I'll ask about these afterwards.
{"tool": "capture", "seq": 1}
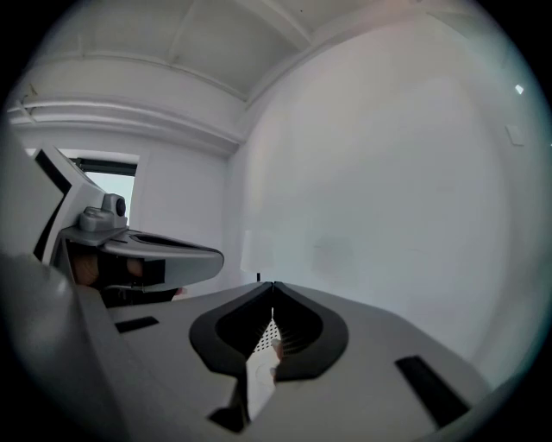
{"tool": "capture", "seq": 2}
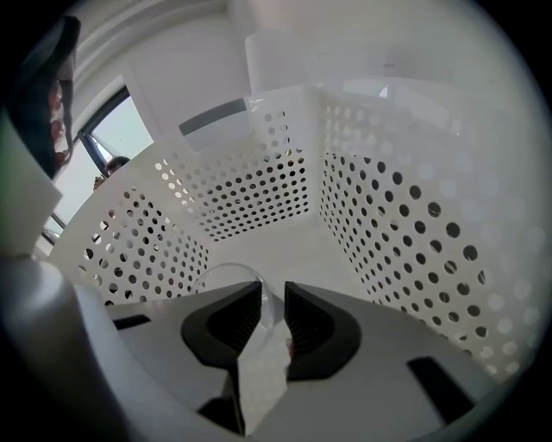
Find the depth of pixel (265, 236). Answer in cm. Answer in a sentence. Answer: The distance between the camera and pixel (265, 236) comes out to 26.4cm.
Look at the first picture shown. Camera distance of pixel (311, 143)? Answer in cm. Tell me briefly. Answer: From the lens, pixel (311, 143) is about 68.2cm away.
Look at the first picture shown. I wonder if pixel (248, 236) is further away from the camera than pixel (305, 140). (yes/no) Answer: No.
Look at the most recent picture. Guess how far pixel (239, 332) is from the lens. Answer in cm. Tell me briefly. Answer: Along the camera's viewing axis, pixel (239, 332) is 6.9cm out.
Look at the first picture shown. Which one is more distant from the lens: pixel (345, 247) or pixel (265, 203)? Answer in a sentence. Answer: Ranking pixel (345, 247) and pixel (265, 203) by depth, the farther comes out as pixel (265, 203).
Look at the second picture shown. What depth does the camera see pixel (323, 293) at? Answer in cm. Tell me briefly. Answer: The estimated depth of pixel (323, 293) from the camera is 7.9cm.
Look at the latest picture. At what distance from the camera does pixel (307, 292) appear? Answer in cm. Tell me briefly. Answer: The camera is separated from pixel (307, 292) by 8.2cm.
